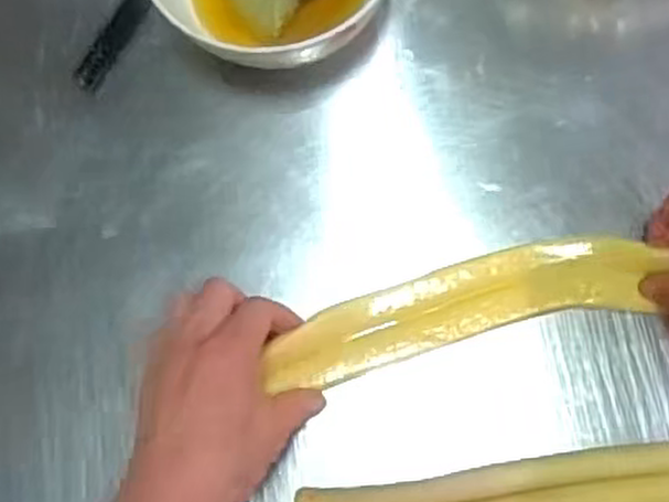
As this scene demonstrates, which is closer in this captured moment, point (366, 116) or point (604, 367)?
point (604, 367)

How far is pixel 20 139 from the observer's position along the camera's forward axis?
0.535 metres

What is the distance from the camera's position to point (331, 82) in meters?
0.544

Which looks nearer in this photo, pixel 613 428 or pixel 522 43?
pixel 613 428

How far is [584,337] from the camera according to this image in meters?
0.489

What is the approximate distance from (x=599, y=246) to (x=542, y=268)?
0.035m

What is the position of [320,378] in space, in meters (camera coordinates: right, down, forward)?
(-0.008, 0.072, 0.485)

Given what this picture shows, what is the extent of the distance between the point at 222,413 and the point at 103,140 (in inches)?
8.29

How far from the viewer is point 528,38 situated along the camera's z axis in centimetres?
55.6

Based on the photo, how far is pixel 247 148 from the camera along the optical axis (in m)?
0.534

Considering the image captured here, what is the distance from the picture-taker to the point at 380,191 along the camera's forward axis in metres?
0.532

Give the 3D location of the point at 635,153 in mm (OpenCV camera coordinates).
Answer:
(194, -62, 527)

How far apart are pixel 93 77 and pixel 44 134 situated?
46mm

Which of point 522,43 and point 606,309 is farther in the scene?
point 522,43

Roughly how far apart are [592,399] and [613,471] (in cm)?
4.1

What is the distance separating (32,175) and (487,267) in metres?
0.284

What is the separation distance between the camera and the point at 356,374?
48.9 centimetres

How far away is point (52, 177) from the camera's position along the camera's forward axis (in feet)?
1.740

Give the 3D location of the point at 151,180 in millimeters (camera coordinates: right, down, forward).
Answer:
(-112, -44, 526)

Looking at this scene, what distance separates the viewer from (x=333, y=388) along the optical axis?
48.8 centimetres

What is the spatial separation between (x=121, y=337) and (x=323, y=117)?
7.14 inches
